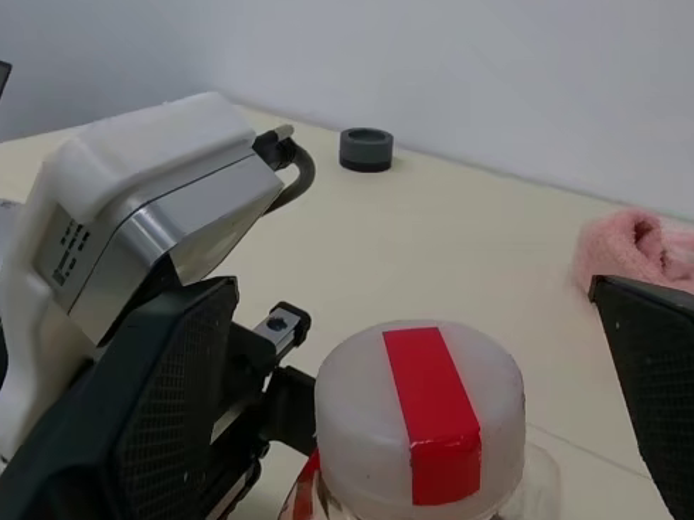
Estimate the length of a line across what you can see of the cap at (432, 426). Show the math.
Real span ≈ 3.7 cm
Endpoints: (318, 431), (524, 422)
Span in the image = √((524 − 318)² + (431 − 422)²) = 206 px
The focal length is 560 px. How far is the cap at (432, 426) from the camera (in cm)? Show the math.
Distance from the camera = focal length × real span / span in the image = 560 × 3.7 / 206 = 10.1 cm
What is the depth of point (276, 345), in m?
0.17
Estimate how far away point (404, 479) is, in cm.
9.2
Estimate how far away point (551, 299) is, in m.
0.44
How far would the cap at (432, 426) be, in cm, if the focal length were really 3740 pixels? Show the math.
Distance from the camera = focal length × real span / span in the image = 3740 × 3.7 / 206 = 67.2 cm
